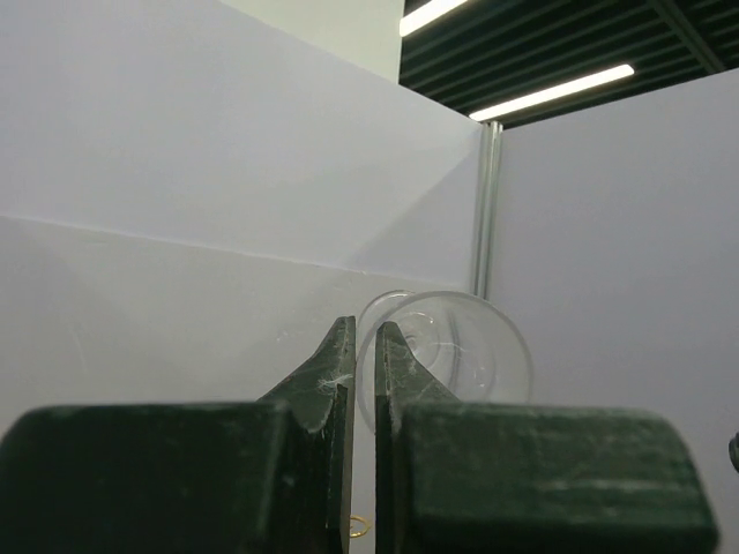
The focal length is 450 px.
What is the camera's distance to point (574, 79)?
8.835 ft

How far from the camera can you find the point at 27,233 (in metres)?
0.50

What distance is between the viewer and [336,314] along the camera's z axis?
0.76 m

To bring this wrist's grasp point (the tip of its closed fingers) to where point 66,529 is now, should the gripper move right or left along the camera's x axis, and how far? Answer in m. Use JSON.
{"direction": "left", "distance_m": 0.018}

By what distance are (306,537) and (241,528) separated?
3.0cm

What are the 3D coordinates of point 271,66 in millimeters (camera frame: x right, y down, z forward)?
(-149, -323, 683)

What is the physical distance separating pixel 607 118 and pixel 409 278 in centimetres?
46.4

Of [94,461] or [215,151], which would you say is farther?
[215,151]

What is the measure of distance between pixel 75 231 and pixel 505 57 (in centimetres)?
265.8

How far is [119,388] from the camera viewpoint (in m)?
0.56

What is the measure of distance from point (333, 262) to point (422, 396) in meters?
0.68

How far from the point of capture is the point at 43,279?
1.668ft

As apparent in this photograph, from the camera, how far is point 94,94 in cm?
53.7

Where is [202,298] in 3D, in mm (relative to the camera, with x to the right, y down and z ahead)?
(-230, 27, 622)

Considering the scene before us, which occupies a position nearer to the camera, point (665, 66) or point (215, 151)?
point (215, 151)

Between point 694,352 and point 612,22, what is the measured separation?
2.14 metres

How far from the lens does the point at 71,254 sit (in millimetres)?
526

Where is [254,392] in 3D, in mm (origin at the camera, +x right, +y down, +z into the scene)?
(-171, 169, 670)

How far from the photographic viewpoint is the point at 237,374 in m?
0.65

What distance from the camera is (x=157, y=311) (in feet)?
1.92

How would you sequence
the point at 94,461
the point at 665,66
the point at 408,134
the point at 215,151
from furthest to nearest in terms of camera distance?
the point at 665,66 > the point at 408,134 > the point at 215,151 > the point at 94,461

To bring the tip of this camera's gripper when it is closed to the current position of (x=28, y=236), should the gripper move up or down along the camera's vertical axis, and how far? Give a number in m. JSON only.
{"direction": "up", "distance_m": 0.065}

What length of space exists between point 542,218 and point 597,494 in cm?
93.5

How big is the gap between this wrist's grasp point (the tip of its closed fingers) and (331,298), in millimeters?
608

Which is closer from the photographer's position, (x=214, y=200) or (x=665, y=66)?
(x=214, y=200)

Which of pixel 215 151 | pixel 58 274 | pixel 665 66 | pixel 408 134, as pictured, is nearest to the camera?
pixel 58 274

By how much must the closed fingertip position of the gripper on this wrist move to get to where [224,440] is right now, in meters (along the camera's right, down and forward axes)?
(-0.008, -0.005, -0.116)
